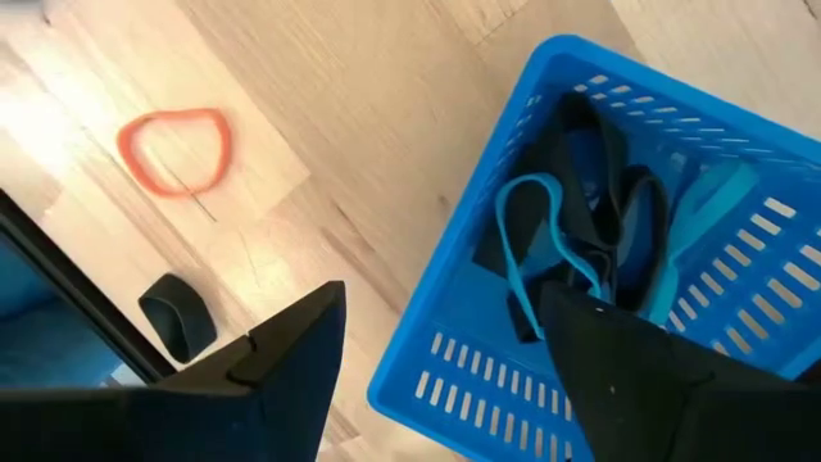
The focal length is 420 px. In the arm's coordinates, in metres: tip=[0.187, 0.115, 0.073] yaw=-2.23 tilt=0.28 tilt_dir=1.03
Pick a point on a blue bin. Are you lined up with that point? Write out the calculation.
Blue bin: pixel (466, 384)
Spot straight below the gripper: (475, 230)
Gap right in the picture ≈ 0.000 m
Gap up in the picture ≈ -0.082 m
Picture right, in the arm's axes = (cos(yaw), sin(yaw)) = (cos(-2.23), sin(-2.23)) = (-0.612, -0.790)
Picture up, in the arm's axes = (-sin(yaw), cos(yaw)) = (0.790, -0.612)
Move = gap right × picture right + gap up × picture up = 0.000 × (-0.612, -0.790) + (-0.082) × (0.790, -0.612) = (-0.065, 0.050) m
Goal = tip + move = (0.187, 0.115) + (-0.065, 0.050) = (0.122, 0.165) m
Length of the move = √((-0.065)² + 0.050²) = 0.082 m
Lined up (within 0.02 m)? 0.082 ≥ 0.02, so no
